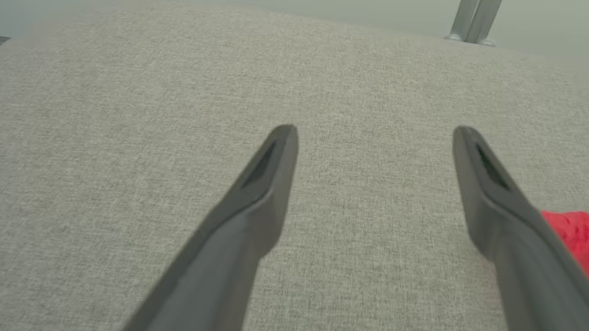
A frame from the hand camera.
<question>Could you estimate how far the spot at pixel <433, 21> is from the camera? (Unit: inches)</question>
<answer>26.6 in.</answer>
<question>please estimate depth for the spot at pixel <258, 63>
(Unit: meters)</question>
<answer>0.337 m.</answer>
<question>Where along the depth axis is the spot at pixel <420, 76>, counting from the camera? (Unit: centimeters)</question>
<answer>33.6 cm.</answer>
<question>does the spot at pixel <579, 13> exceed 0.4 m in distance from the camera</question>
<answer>Yes.</answer>
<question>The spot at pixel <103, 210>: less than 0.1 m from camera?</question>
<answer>No.</answer>
